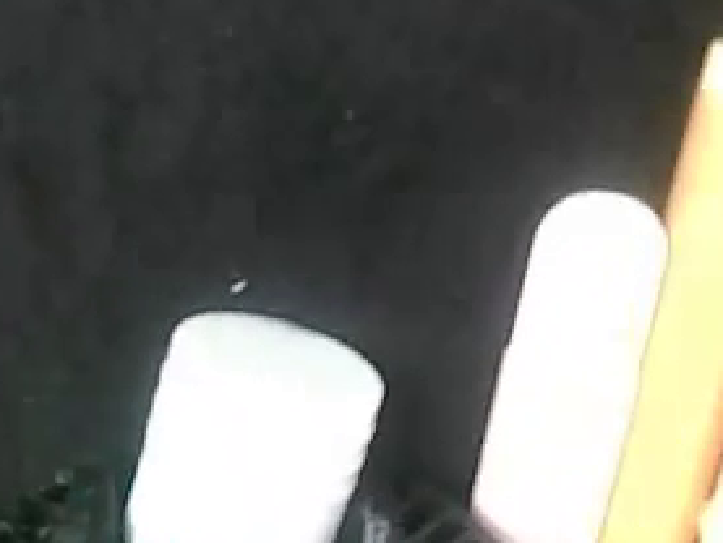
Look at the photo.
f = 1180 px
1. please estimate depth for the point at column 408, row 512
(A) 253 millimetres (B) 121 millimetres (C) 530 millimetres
B
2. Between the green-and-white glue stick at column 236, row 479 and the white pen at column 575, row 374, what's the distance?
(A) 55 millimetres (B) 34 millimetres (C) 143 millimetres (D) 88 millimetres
B
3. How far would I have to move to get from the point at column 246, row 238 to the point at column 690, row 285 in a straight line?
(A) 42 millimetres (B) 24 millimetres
A
